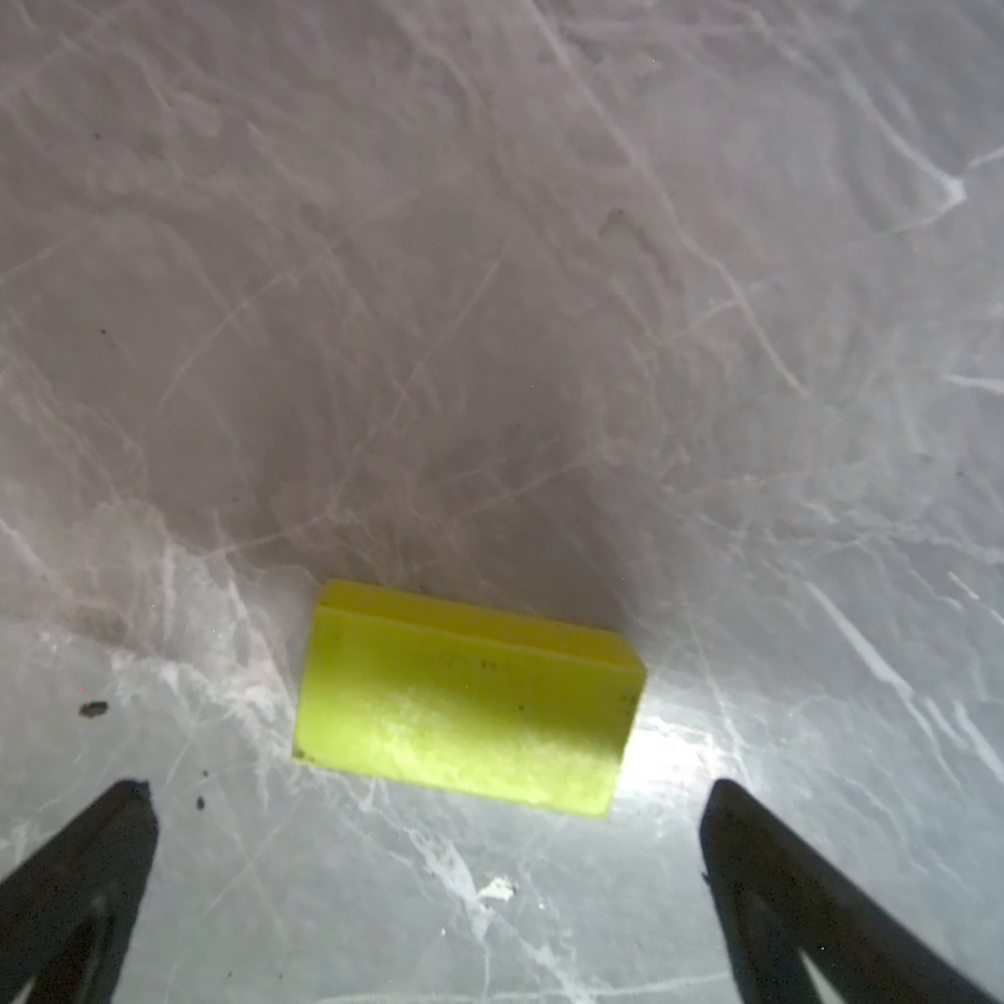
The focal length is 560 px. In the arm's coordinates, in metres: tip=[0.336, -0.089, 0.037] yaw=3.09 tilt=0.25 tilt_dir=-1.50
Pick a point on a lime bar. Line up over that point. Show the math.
Lime bar: pixel (449, 695)
Where the gripper would land: (422, 778)
Offset right in the picture: about 0.004 m
Offset up in the picture: about 0.016 m
Picture right, in the arm's axes = (cos(yaw), sin(yaw)) = (cos(3.09), sin(3.09)) = (-0.999, 0.052)
Picture up, in the arm's axes = (-sin(yaw), cos(yaw)) = (-0.052, -0.999)
Move = offset right * picture right + offset up * picture up = 0.004 * (-0.999, 0.052) + 0.016 * (-0.052, -0.999) = (-0.005, -0.016) m
Target = tip + move = (0.336, -0.089) + (-0.005, -0.016) = (0.331, -0.105) m
Length of the move = sqrt((-0.005)^2 + (-0.016)^2) = 0.017 m
Lined up already (within 0.02 m)? 0.017 < 0.02, so yes
